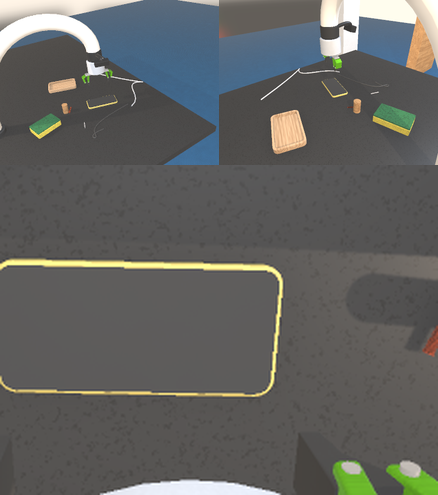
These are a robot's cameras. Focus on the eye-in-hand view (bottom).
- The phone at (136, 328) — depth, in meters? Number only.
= 0.236
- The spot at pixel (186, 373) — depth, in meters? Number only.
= 0.248
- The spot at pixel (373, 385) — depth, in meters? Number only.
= 0.278
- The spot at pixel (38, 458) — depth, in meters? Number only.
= 0.256
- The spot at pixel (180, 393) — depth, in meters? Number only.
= 0.251
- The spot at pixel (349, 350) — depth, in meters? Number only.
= 0.269
